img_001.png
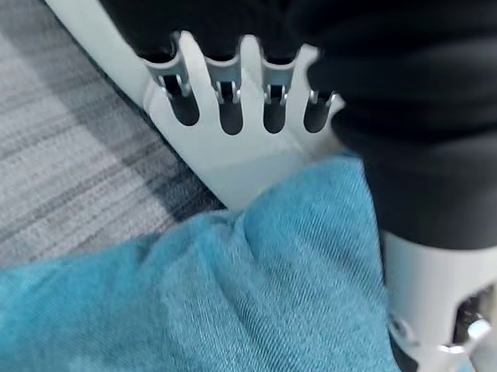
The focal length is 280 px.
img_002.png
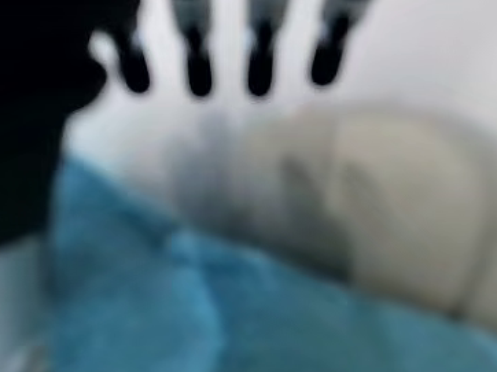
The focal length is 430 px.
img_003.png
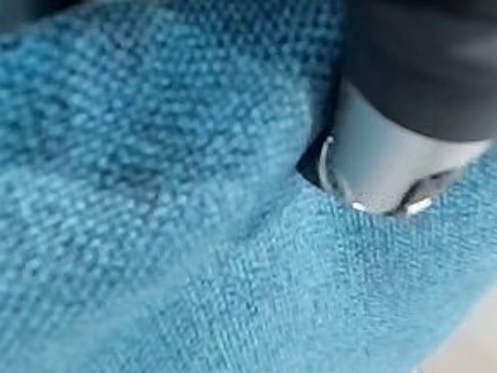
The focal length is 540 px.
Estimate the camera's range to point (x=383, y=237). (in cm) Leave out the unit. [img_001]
7.1

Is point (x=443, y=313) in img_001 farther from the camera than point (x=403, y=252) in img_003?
Nope.

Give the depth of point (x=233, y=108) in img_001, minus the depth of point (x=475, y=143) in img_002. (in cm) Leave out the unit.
-8.1

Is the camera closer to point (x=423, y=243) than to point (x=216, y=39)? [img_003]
Nope.

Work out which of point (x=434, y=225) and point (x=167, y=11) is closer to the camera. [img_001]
point (x=434, y=225)

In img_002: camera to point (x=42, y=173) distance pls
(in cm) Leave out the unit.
10.4

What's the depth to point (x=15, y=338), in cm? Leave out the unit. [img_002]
12.7

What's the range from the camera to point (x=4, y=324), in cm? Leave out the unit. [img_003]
8.5

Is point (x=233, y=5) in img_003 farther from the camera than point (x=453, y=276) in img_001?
Yep.

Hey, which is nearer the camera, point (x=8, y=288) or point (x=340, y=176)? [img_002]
point (x=8, y=288)

